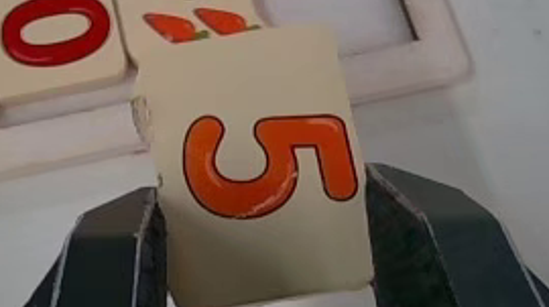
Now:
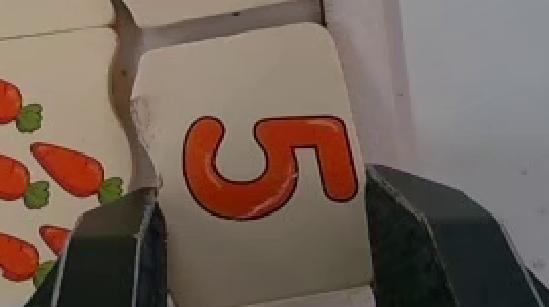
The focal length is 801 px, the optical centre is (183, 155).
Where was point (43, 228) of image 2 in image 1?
[196, 10]
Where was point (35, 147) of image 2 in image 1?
out of view
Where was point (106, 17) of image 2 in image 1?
out of view
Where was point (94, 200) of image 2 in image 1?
out of view
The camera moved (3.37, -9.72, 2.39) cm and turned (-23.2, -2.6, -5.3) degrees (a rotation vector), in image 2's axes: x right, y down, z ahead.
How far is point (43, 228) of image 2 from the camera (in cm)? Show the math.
Match in image 1: (196, 10)
Lens distortion: small
Without the rotation = (196, 10) rotated by (23.2, 2.6, 5.3) degrees = (271, -371)
Parallax in y = -371 - 228 = -599 px
Pixels from centre = -371 - 155 = -526 px
Depth = (focal length · move down - pixels from centre · move ahead) / parallax = (801 · (-9.72) - (-526) · 2.39) / (-599) = (-7785.72 - (-1257.14)) / (-599) = -6528.58 / (-599) = 10.9 cm
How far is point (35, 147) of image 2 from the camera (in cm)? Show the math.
Match in image 1: out of view, so can't triangulate
Depth ≈ 10.8 cm
